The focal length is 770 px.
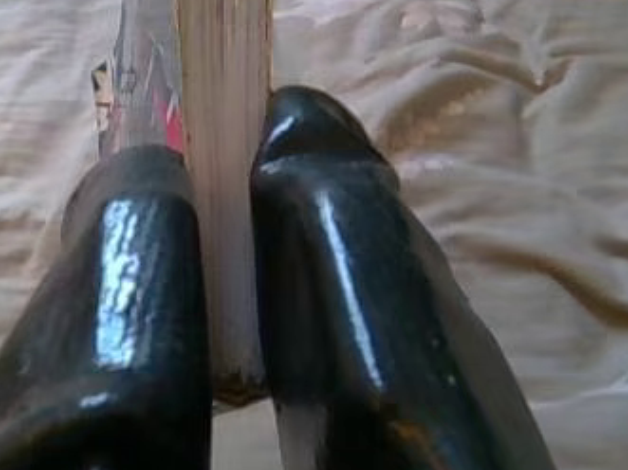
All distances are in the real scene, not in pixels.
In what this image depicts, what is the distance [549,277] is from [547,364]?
0.047m

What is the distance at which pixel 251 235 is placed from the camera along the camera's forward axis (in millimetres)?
81

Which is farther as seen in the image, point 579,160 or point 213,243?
point 579,160

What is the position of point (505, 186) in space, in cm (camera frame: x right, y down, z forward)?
(10.0, -2.6, 41.8)

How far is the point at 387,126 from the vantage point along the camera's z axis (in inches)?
17.49

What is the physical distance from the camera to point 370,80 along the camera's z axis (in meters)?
0.469

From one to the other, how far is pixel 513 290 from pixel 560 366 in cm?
4.3

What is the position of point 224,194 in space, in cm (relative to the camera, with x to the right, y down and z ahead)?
(-1.0, -0.4, 8.1)

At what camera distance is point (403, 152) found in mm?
433

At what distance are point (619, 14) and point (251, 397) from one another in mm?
479

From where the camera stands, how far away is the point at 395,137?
17.29 inches

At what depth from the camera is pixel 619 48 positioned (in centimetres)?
47.5

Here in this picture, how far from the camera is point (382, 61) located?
48.0 cm

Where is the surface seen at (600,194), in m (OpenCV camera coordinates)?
(0.145, -0.021, 0.409)

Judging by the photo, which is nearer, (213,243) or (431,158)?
(213,243)

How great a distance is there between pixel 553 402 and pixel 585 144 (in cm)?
15.8

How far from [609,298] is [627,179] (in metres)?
0.077

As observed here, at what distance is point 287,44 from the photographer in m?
0.499

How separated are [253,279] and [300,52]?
0.430 metres

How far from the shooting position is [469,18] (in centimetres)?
50.1
